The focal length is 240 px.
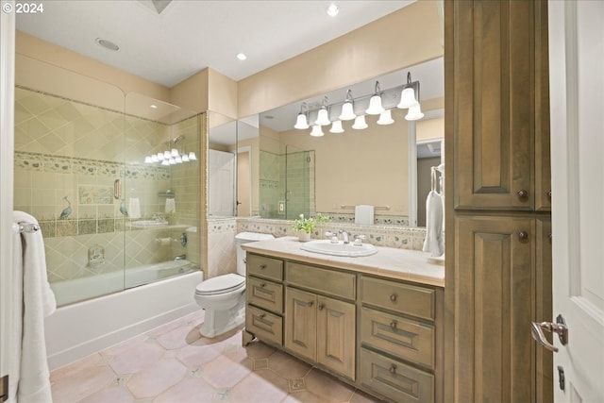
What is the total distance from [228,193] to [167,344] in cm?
164

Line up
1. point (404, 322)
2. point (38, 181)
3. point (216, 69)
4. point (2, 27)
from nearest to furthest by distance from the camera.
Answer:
point (2, 27)
point (404, 322)
point (38, 181)
point (216, 69)

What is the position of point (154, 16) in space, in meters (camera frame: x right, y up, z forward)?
(-1.23, 1.54, 1.97)

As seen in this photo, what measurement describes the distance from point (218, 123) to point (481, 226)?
2744 millimetres

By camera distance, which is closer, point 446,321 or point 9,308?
point 9,308

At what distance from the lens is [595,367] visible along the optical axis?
0.47 meters

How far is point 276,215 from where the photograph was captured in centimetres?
270

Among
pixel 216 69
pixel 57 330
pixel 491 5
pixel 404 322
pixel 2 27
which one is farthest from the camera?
pixel 216 69

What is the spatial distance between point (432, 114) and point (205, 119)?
2328mm

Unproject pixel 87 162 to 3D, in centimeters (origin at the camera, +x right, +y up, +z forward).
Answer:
(-220, 40, 242)

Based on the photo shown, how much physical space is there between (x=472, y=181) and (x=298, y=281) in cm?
116

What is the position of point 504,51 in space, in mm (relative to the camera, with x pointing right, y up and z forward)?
(796, 590, 929)

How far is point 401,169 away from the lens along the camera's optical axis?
6.11 ft

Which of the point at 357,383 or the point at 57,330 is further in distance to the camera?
the point at 57,330

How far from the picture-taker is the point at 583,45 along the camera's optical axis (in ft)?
1.69

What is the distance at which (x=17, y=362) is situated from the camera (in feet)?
3.52

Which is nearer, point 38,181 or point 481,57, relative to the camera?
point 481,57

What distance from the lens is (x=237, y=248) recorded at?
9.02 ft

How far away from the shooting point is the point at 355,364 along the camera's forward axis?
140cm

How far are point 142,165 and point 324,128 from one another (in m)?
2.12

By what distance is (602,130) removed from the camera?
46 centimetres

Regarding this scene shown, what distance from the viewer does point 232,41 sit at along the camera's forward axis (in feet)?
7.44

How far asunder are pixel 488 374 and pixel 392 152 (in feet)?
4.76
